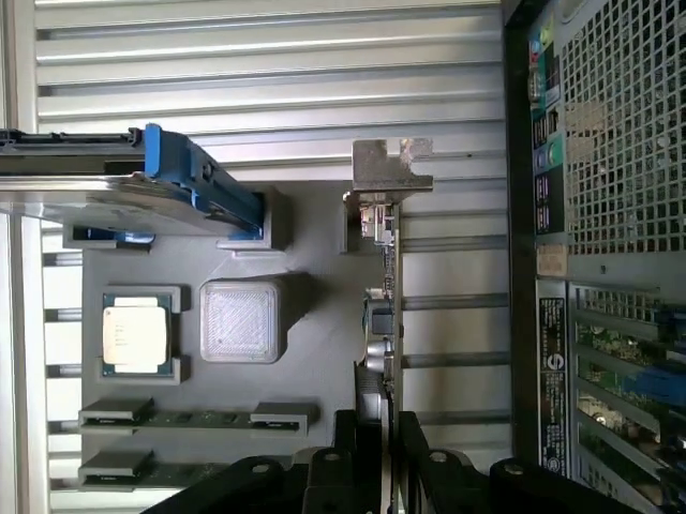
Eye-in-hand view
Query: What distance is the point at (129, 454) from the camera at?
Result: 0.275 m
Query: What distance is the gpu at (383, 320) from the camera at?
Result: 0.130 m
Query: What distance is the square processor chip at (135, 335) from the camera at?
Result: 0.267 m
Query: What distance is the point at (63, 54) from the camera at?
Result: 0.298 m
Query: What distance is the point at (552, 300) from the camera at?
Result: 0.261 m
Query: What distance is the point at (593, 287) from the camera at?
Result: 0.199 m
